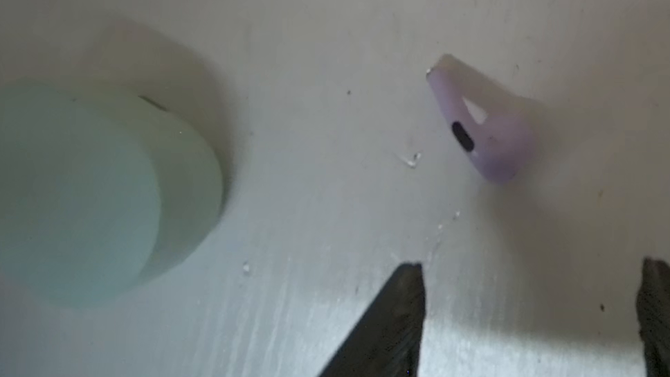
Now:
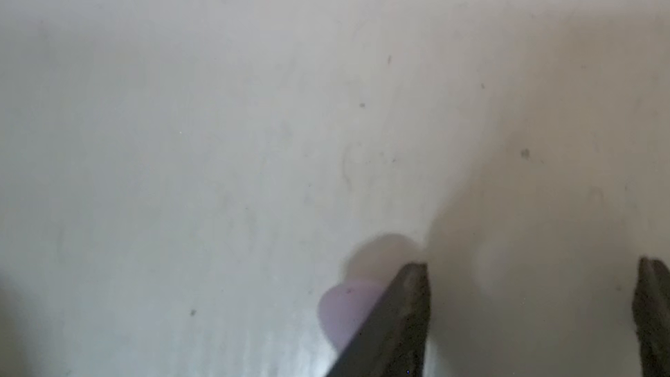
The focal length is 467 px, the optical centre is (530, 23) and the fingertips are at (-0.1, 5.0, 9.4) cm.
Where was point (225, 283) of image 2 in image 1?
[375, 73]
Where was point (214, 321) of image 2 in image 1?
[365, 99]
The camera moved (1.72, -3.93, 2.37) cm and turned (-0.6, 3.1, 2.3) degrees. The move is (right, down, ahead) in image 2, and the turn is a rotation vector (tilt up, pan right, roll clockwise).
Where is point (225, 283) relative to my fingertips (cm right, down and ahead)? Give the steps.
Match in image 1: (375, 73)
Lens distortion: small
With the camera's turn undone = (375, 73) rotated by (0.6, -3.1, -2.3) degrees = (349, 76)
Shift in y = 76 - 283 = -207 px
Pixels from centre = 76 - 23 = 53 px
Depth = (focal length * move down - pixels from centre * move ahead) / shift = (467 * (-3.93) - 53 * 2.37) / (-207) = (-1835.31 - 125.61) / (-207) = -1960.92 / (-207) = 9.5 cm
Right of the camera ≈ -6.3 cm
Down from the camera ≈ 5.0 cm
From the fingertips = (right, down, depth) - fingertips = (-6.3, 5.0, 9.5) - (-0.1, 5.0, 9.4) = (-6.2, 0.0, 0.1) cm
Between the fingers? no
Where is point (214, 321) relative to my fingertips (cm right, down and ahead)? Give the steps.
Match in image 1: (365, 99)
Lens distortion: small
With the camera's turn undone = (365, 99) rotated by (0.6, -3.1, -2.3) degrees = (339, 103)
Shift in y = 103 - 321 = -218 px
Pixels from centre = 103 - 23 = 80 px
Depth = (focal length * move down - pixels from centre * move ahead) / shift = (467 * (-3.93) - 80 * 2.37) / (-218) = (-1835.31 - 189.6) / (-218) = -2024.91 / (-218) = 9.3 cm
Right of the camera ≈ -6.4 cm
Down from the camera ≈ 5.6 cm
From the fingertips = (right, down, depth) - fingertips = (-6.4, 5.6, 9.3) - (-0.1, 5.0, 9.4) = (-6.3, 0.6, -0.1) cm
Between the fingers? no
